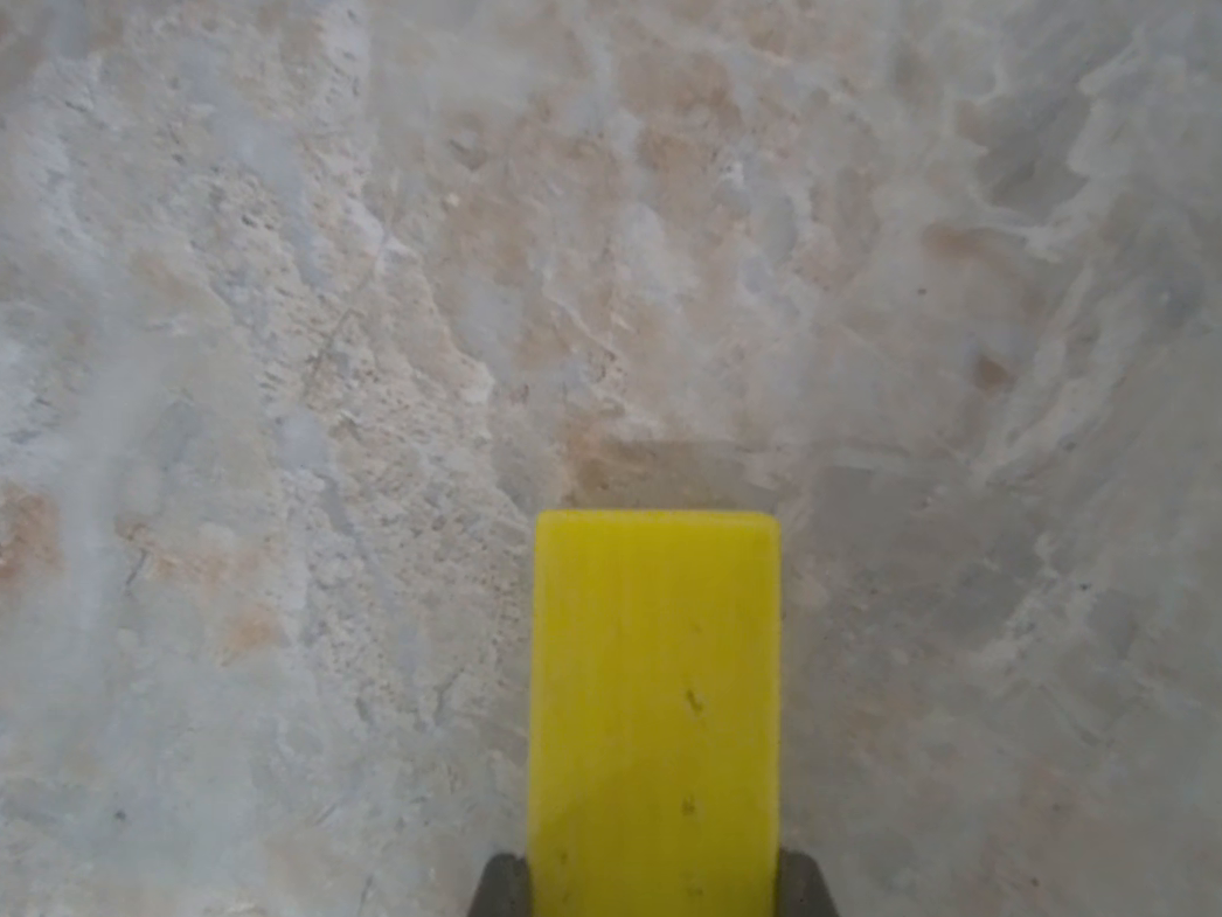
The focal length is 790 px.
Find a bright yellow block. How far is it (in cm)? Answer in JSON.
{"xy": [651, 856], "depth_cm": 8.6}
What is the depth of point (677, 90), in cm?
11.3
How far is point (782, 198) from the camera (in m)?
0.11
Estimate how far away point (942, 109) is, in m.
0.11
